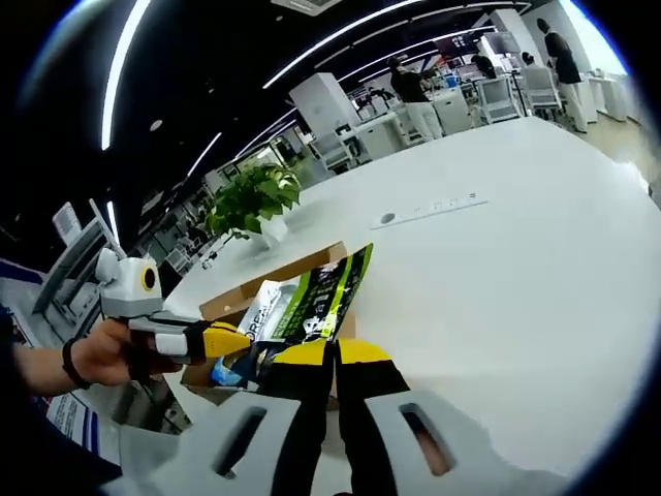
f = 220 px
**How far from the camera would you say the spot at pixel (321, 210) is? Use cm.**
81.9

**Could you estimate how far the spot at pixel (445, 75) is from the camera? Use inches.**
140.1

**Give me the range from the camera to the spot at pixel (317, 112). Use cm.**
480.2

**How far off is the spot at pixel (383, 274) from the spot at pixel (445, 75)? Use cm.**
589.1

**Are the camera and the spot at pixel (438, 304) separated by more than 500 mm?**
No

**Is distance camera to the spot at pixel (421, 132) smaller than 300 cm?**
Yes

